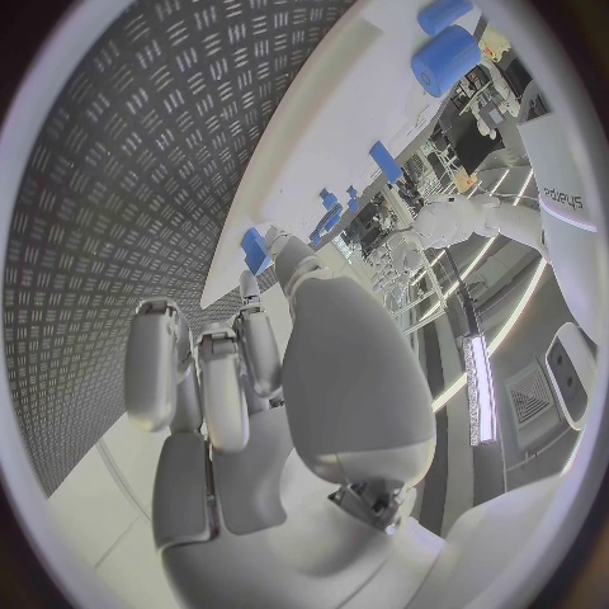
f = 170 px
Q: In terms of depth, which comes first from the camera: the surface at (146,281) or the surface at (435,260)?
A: The surface at (146,281).
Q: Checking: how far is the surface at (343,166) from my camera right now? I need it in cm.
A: 13.2 cm.
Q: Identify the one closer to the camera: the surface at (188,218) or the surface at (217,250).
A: The surface at (188,218).
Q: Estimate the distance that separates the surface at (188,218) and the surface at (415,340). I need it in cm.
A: 330.5 cm.
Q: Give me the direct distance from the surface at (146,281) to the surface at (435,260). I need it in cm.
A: 445.1 cm.
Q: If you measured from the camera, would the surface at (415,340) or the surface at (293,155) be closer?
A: The surface at (293,155).
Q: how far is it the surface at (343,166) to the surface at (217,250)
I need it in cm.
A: 12.2 cm.
